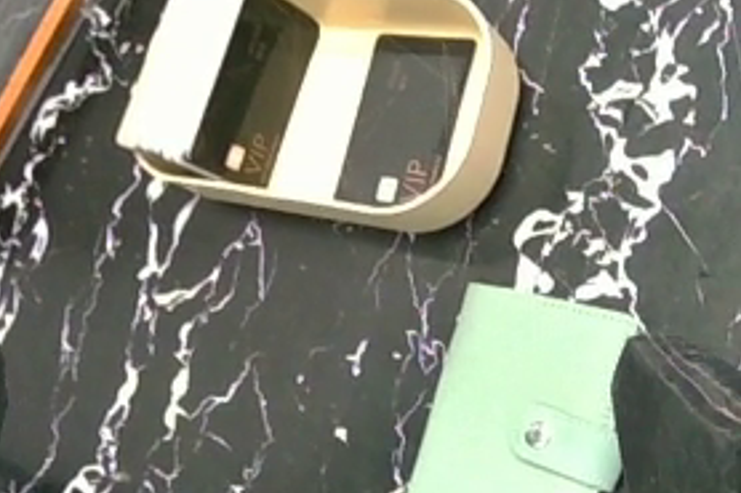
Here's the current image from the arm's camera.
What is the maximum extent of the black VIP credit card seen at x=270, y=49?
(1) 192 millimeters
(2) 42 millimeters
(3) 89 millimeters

(3) 89 millimeters

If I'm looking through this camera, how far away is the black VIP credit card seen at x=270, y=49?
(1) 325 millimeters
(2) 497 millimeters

(2) 497 millimeters

